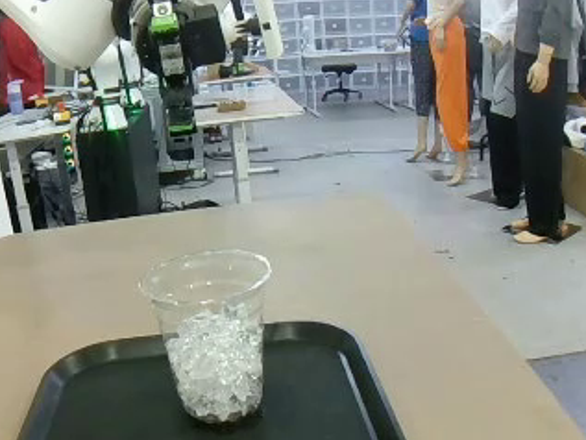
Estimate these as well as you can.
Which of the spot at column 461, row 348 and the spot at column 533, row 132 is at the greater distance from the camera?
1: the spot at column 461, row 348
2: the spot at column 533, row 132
2: the spot at column 533, row 132
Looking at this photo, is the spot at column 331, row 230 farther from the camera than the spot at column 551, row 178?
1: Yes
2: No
2: No
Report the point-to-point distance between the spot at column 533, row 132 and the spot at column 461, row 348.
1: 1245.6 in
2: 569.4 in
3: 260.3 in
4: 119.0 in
4: 119.0 in
